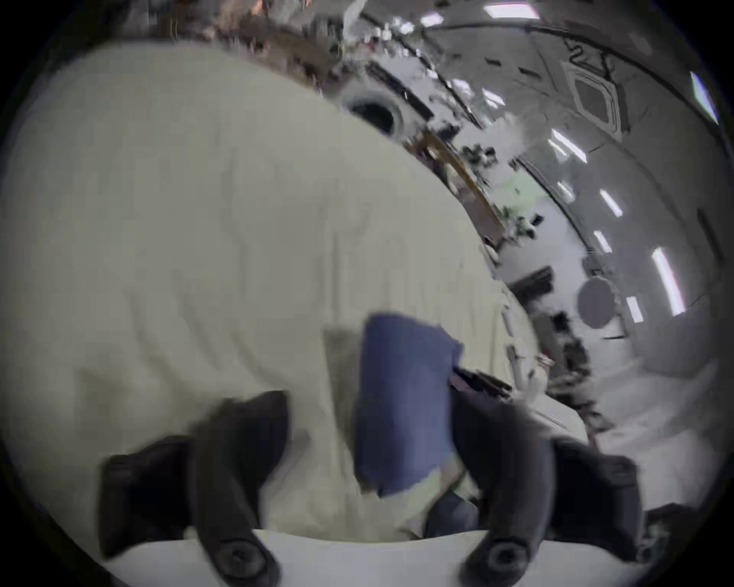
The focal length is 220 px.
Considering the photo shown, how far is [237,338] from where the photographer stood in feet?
0.419

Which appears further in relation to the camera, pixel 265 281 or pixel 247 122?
pixel 247 122

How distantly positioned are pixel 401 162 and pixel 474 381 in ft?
2.155

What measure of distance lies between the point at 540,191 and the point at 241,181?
5.620 m

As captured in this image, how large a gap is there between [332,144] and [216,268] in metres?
0.331

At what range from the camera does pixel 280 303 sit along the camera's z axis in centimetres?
16.2

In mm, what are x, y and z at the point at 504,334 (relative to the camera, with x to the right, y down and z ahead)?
(450, 132, 621)

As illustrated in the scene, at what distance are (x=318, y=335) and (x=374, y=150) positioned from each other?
510mm

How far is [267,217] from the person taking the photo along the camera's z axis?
0.590 feet

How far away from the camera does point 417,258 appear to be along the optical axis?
364 millimetres

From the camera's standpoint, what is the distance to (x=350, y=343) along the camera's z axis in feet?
0.640

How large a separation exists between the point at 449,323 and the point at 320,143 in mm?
379

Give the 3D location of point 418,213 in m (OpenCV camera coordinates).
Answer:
(0.119, -0.186, 0.474)

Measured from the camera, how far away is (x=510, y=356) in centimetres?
58.8

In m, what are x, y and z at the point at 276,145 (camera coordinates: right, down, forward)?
(-0.120, -0.197, 0.228)

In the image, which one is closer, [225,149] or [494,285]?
[225,149]

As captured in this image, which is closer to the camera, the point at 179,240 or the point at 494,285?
the point at 179,240

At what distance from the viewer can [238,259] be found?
14.8cm

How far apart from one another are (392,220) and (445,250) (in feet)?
0.662

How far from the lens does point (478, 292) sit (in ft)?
1.857

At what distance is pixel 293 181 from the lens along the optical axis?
0.224 meters

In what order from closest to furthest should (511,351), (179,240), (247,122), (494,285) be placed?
(179,240) → (247,122) → (511,351) → (494,285)

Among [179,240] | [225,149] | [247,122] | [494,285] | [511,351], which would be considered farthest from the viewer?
[494,285]
